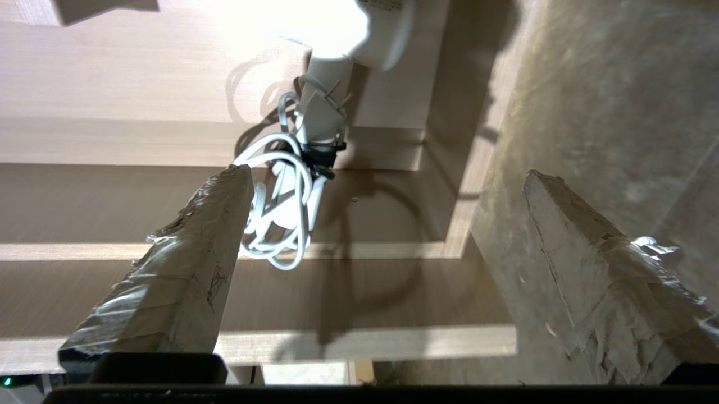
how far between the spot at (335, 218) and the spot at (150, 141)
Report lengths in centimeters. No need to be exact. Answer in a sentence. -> A string stretched from the spot at (335, 218) to the spot at (150, 141) would measure 21 cm.
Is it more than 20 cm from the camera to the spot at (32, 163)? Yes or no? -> Yes.
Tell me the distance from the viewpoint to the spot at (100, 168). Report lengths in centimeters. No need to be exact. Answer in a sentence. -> The range from the camera to the spot at (100, 168) is 38 cm.
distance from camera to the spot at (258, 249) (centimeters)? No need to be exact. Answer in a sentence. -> The spot at (258, 249) has a depth from the camera of 29 cm.
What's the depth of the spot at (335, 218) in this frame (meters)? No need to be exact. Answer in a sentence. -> The spot at (335, 218) appears at a camera distance of 0.34 m.
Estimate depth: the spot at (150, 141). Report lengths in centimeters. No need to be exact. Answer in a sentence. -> The distance from the camera to the spot at (150, 141) is 37 cm.
